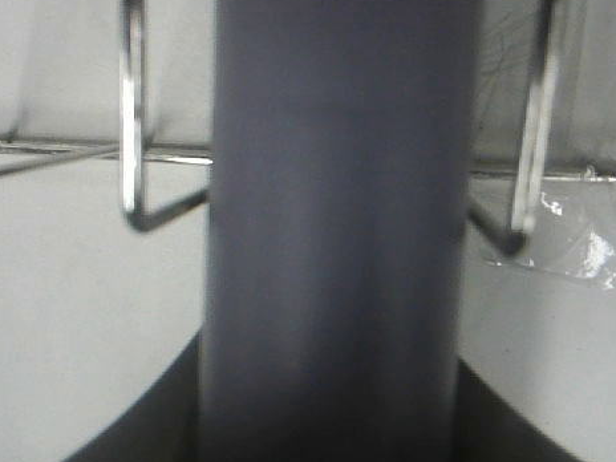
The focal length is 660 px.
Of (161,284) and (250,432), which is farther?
(161,284)

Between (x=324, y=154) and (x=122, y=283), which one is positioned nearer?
(x=324, y=154)

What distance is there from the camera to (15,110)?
174 millimetres

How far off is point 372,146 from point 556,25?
95 millimetres

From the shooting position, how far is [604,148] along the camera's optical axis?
155 mm

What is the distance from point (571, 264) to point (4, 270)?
151mm

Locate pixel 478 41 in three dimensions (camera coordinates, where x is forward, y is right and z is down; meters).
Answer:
(0.149, 0.039, -0.043)

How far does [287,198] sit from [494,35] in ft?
0.31

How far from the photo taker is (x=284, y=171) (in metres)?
0.07

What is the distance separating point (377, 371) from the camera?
0.08 metres

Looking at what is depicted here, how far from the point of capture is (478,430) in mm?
81

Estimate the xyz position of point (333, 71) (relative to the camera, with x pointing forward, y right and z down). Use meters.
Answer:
(0.073, 0.003, -0.018)

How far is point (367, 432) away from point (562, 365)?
109 mm

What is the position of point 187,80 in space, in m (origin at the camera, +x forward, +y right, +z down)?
(0.166, -0.030, -0.038)

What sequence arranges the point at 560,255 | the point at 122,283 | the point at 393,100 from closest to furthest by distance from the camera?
the point at 393,100
the point at 560,255
the point at 122,283

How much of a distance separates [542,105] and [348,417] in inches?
4.04

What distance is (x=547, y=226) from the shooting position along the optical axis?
16.2cm

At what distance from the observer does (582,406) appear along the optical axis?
0.17 metres

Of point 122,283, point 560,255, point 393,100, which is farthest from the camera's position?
point 122,283

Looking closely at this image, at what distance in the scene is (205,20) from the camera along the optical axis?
0.528 feet

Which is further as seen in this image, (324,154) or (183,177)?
(183,177)

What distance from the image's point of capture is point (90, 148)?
17.4 cm

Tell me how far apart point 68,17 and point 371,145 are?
0.12m
